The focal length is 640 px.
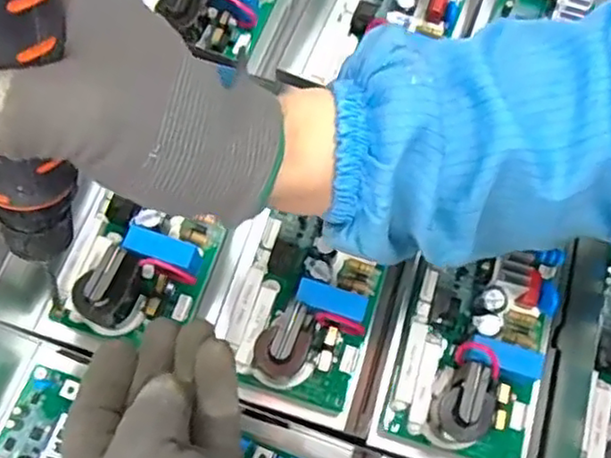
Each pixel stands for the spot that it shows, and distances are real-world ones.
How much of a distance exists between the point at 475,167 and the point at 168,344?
0.17 meters

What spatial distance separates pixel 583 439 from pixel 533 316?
76 millimetres

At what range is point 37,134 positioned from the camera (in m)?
0.21

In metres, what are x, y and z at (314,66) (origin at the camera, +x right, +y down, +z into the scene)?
(0.007, -0.116, 0.453)

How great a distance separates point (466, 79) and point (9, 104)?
0.17 meters

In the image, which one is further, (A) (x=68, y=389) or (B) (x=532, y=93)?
(A) (x=68, y=389)

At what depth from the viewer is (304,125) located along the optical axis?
0.25 m

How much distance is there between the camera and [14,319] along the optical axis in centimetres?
41.6

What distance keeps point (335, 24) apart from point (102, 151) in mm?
292

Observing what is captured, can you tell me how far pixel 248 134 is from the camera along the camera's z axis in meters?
0.24

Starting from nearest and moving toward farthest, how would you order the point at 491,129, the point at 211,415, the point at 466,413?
the point at 491,129 → the point at 211,415 → the point at 466,413

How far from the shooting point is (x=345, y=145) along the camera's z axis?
25.4 cm

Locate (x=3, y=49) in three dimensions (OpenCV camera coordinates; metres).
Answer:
(-0.094, -0.056, 0.201)

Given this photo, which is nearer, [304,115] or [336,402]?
[304,115]

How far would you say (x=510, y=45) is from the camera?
10.51 inches

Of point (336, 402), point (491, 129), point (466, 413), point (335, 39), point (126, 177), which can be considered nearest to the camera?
point (126, 177)

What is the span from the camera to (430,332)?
38.4cm

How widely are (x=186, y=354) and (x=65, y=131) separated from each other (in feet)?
0.45

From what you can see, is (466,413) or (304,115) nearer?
(304,115)

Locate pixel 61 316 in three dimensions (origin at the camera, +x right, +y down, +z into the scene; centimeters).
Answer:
(-14.7, 5.3, 38.6)

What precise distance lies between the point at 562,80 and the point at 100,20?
0.593 feet

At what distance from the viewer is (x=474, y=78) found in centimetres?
25.7

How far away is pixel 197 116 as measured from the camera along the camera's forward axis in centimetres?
23.2
